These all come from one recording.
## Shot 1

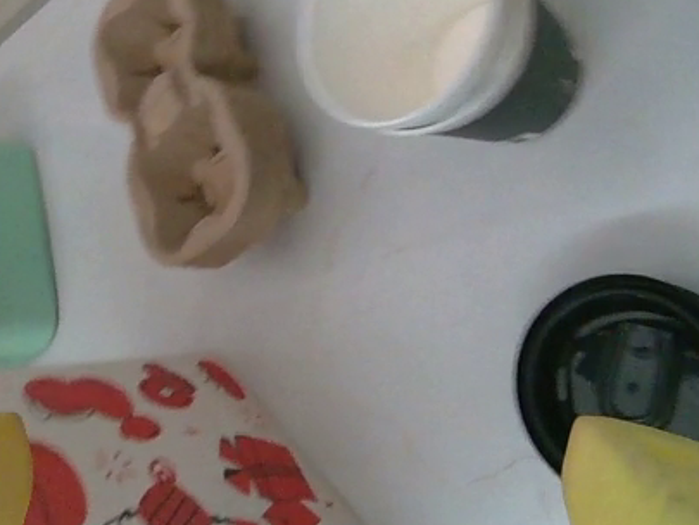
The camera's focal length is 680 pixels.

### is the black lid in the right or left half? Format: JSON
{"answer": "right"}

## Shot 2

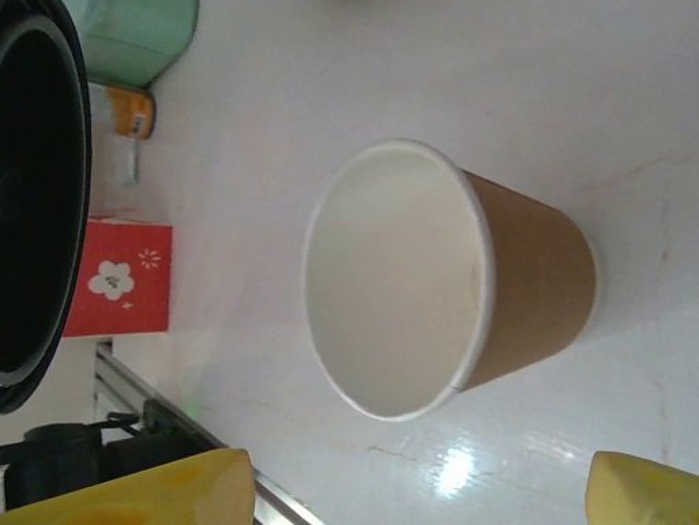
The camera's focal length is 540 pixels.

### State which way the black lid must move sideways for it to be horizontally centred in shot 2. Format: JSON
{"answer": "right"}

